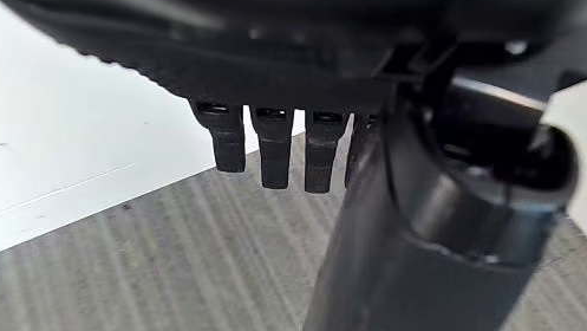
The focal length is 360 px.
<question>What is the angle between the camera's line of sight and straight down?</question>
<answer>29 deg</answer>
